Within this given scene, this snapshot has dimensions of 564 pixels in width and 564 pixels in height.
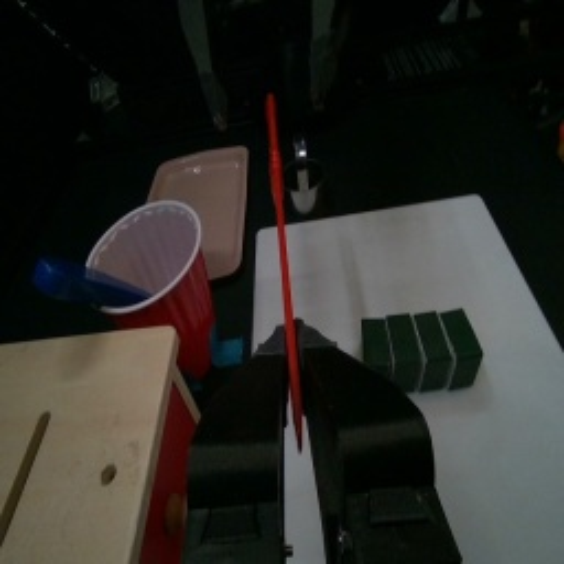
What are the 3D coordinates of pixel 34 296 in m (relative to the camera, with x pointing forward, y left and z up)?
(0.462, 0.329, -0.012)

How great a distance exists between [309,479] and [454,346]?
14.3 centimetres

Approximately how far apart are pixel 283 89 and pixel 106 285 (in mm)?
434

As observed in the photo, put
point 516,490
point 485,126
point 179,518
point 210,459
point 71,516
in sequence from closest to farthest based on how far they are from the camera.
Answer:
point 210,459 < point 71,516 < point 179,518 < point 516,490 < point 485,126

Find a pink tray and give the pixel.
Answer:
(199, 181)

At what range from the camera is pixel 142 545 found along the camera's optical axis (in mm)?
181

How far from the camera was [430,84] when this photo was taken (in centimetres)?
58.6

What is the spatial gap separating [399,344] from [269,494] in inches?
9.33

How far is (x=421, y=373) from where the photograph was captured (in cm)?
28.2

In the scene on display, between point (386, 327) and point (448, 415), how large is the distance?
3.01 inches

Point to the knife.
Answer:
[285, 243]

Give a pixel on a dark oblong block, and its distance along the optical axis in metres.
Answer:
(430,349), 0.276 metres

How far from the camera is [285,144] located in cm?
56.4

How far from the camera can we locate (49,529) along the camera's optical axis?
17.7cm

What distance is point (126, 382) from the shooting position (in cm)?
21.9

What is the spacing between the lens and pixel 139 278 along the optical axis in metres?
0.340

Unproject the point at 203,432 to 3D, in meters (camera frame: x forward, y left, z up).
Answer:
(0.075, 0.016, -0.024)

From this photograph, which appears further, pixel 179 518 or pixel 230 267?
pixel 230 267

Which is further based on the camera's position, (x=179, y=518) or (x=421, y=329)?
(x=421, y=329)

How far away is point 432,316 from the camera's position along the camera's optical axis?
293mm
